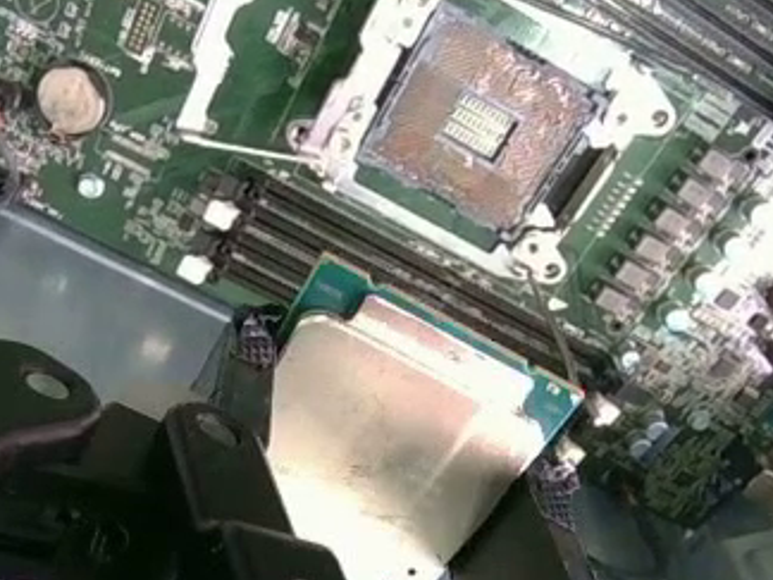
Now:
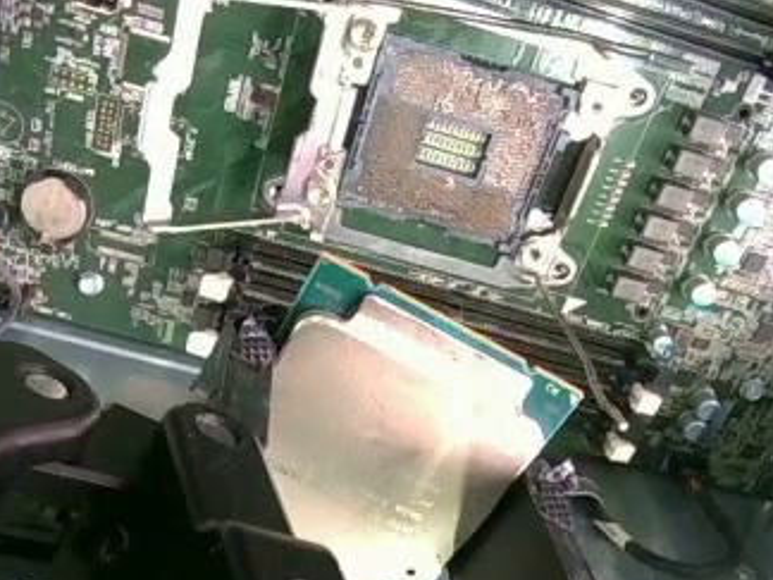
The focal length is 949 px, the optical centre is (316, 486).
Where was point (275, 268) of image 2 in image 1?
[281, 210]
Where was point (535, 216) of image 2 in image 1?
[541, 211]
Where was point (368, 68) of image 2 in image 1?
[416, 30]
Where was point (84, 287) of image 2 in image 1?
[83, 189]
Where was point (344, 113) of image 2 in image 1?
[384, 70]
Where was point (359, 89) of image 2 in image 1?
[403, 50]
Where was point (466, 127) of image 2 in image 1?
[495, 111]
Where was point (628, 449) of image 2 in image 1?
[577, 455]
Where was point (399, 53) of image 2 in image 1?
[449, 23]
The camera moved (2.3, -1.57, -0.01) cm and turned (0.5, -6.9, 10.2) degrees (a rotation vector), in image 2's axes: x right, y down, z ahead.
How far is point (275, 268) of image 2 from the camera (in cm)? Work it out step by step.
In image 1: (281, 210)
Lens distortion: small
Without the rotation = (281, 210) rotated by (-0.5, 6.9, -10.2) degrees = (347, 219)
Parallax in x = 347 - 275 = 72 px
Pixels from centre = 347 - 316 = 31 px
Depth = (focal length × move right - pixels from centre × move ahead) / parallax = (949 × 2.3 - 31 × (-0.01)) / 72 = (2182.7 - (-0.31)) / 72 = 2183.01 / 72 = 30.3 cm
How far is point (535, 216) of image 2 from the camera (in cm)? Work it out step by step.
In image 1: (541, 211)
Lens distortion: small
Without the rotation = (541, 211) rotated by (-0.5, 6.9, -10.2) degrees = (610, 164)
Parallax in x = 610 - 535 = 75 px
Pixels from centre = 610 - 316 = 294 px
Depth = (focal length × move right - pixels from centre × move ahead) / parallax = (949 × 2.3 - 294 × (-0.01)) / 75 = (2182.7 - (-2.94)) / 75 = 2185.64 / 75 = 29.1 cm
